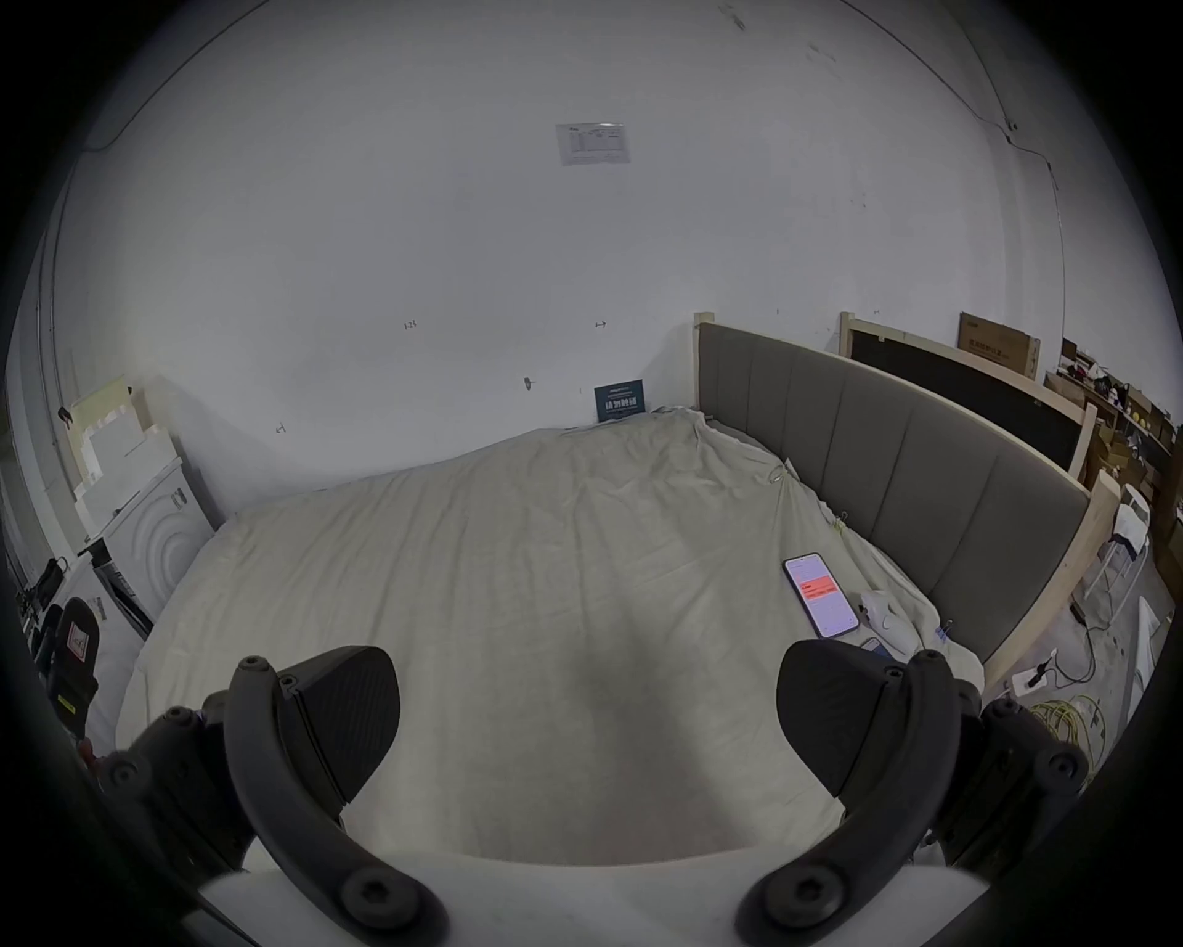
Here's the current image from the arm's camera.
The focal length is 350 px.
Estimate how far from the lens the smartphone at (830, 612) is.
17.1 inches.

